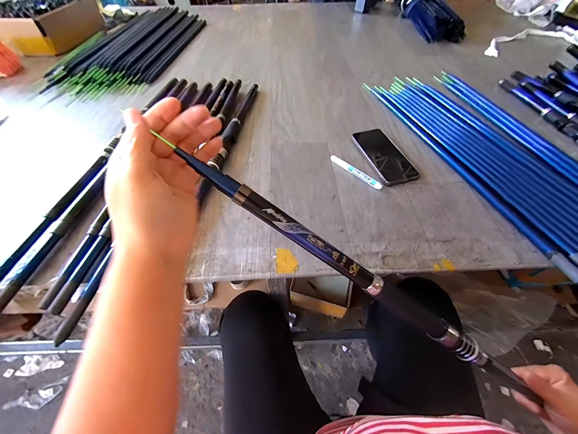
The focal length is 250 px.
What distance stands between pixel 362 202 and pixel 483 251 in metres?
0.20

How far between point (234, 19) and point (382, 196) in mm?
1144

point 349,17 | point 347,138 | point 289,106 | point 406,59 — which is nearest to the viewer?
point 347,138

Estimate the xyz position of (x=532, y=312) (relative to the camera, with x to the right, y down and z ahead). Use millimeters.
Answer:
(812, 317, 831)

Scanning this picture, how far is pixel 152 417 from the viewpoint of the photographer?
0.690 feet

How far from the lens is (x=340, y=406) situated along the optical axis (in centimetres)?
89.1

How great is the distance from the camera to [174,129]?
22.4 centimetres

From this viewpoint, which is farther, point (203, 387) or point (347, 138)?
point (203, 387)

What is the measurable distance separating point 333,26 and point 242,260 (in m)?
1.13

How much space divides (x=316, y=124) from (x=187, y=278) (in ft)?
1.47

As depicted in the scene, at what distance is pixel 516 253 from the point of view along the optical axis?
378 mm

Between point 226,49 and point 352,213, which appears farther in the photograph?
point 226,49

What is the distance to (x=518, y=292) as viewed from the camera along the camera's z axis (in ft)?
3.24

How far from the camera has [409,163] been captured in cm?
49.8

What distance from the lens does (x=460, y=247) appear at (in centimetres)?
38.6

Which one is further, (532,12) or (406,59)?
(532,12)

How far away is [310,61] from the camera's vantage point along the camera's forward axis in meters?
0.82

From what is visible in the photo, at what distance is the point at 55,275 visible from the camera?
367 mm

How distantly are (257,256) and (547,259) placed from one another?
0.43 metres

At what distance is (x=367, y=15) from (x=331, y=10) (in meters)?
0.18

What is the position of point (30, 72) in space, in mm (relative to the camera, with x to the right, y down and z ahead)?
(-855, -477, 821)

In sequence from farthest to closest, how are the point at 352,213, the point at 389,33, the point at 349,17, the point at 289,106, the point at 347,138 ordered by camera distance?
the point at 349,17
the point at 389,33
the point at 289,106
the point at 347,138
the point at 352,213

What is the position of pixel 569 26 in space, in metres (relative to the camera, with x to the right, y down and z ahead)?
(1.128, -0.767, 1.003)
